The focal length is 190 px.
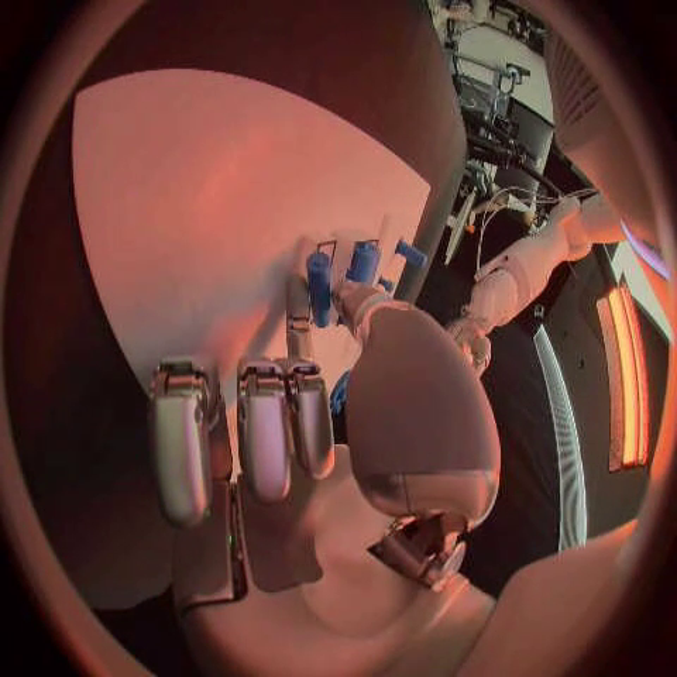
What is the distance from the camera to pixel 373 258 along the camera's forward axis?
0.140 metres

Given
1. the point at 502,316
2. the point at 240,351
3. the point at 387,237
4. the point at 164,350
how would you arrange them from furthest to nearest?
1. the point at 502,316
2. the point at 387,237
3. the point at 240,351
4. the point at 164,350

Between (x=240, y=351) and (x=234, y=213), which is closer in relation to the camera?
(x=234, y=213)

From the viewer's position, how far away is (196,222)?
61 millimetres

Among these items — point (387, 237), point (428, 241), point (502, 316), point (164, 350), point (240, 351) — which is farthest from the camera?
point (428, 241)

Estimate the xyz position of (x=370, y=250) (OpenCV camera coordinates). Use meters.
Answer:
(0.028, -0.053, 0.137)

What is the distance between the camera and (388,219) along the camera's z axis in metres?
0.191

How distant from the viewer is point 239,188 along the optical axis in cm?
6.9

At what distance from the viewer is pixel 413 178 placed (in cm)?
19.4

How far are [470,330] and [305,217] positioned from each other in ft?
1.255

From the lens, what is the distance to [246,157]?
6.3cm

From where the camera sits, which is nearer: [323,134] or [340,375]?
[323,134]

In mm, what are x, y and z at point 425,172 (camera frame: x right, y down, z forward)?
(132, -190, 215)

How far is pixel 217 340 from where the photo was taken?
98 mm

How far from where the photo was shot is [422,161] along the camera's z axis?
0.630 ft

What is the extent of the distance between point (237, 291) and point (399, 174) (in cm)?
18.4

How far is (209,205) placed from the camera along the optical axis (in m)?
0.062

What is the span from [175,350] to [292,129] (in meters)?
0.107

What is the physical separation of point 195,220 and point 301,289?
0.073 metres

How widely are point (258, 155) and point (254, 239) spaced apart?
1.32 inches

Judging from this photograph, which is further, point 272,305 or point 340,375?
point 340,375

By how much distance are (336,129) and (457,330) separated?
38.9 cm

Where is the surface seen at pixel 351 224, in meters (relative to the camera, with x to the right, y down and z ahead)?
(0.016, -0.075, 0.147)
